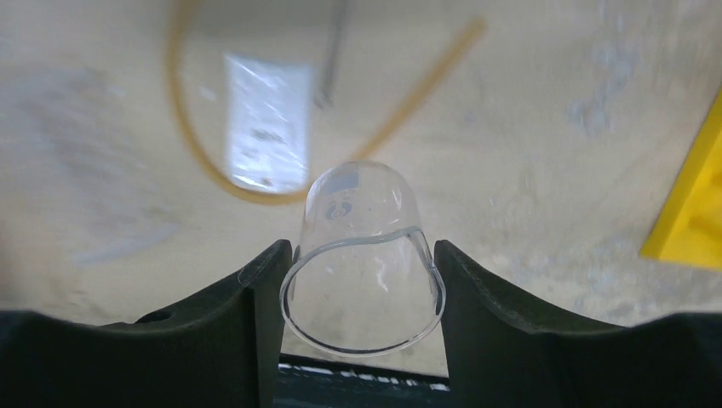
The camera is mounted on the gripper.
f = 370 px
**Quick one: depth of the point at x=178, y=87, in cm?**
Approximately 26.8 cm

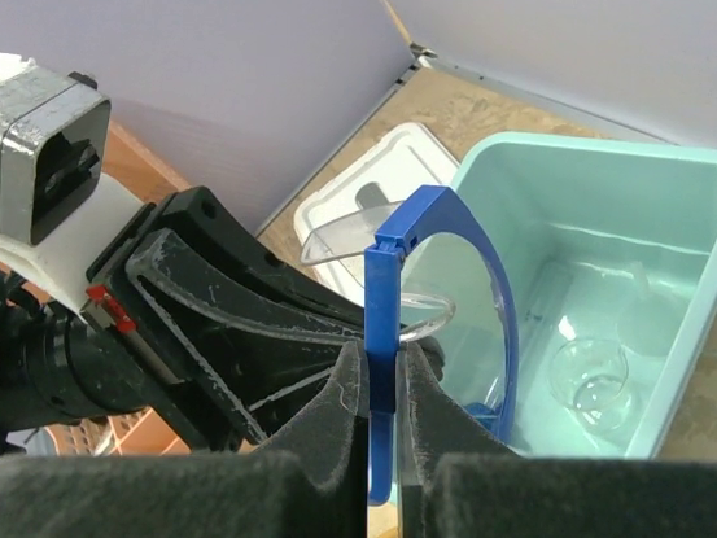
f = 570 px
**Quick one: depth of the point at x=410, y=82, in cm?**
Approximately 81.3 cm

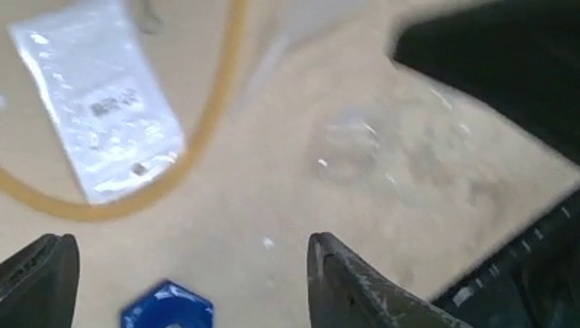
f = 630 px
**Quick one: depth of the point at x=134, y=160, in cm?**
Approximately 31.1 cm

